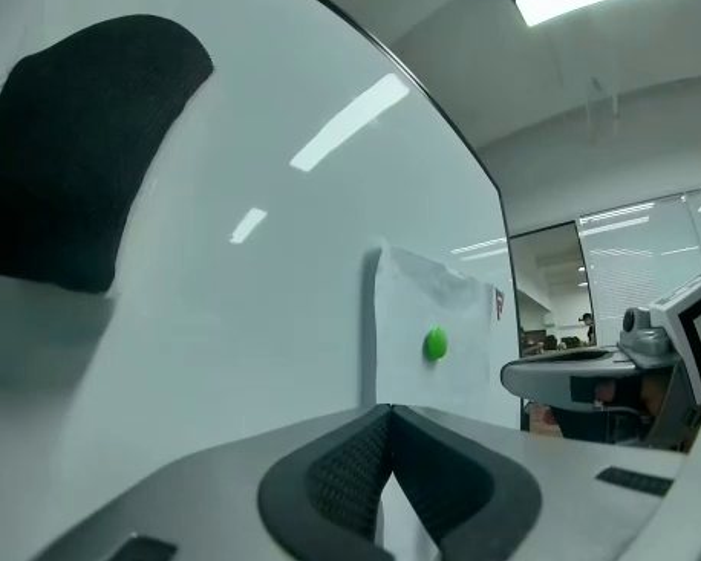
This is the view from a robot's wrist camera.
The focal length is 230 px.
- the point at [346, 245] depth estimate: 15.0 cm
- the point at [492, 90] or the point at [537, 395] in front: The point at [537, 395]
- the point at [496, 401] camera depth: 28.2 cm
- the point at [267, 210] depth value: 11.9 cm
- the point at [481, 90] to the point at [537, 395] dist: 268.2 cm
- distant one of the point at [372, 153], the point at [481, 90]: The point at [481, 90]
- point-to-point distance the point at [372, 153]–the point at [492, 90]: 259.2 cm
